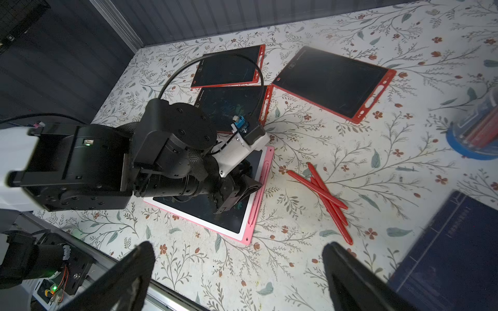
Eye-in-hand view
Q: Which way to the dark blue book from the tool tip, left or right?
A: Right
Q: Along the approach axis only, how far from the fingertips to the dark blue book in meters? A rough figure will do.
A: 0.07 m
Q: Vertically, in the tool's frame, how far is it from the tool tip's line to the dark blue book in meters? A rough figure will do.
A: 0.14 m down
